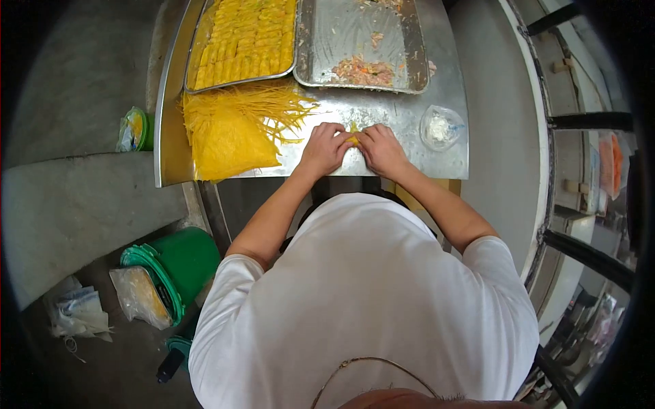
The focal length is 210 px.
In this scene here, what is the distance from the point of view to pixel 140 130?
79.3 centimetres

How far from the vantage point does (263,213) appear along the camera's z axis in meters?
0.404

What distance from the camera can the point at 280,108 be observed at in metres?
0.502

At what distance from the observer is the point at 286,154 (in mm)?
537

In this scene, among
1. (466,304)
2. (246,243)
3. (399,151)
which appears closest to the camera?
(466,304)

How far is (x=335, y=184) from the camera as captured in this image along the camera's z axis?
1396 millimetres

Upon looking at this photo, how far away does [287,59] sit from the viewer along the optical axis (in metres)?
0.428

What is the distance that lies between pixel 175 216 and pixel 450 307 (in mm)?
1360

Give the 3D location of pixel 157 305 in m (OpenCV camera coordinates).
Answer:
(-0.704, 0.435, 0.602)

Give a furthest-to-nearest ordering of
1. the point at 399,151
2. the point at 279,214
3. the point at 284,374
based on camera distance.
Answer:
the point at 399,151, the point at 279,214, the point at 284,374

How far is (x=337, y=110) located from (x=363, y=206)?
28.8cm

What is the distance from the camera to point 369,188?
50.11 inches

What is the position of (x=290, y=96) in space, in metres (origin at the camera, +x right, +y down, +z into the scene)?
(-0.086, -0.284, 0.499)

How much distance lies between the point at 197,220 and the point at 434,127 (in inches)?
52.50

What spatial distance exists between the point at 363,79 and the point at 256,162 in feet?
1.168

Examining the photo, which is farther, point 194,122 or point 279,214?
point 194,122

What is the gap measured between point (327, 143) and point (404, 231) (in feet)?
0.868

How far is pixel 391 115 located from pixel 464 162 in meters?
0.265

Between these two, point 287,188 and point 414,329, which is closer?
point 414,329

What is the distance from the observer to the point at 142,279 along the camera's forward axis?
1.839 feet

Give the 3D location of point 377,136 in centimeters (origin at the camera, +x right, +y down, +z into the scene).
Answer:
(12.5, -15.5, 45.6)

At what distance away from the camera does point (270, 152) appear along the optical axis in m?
0.533
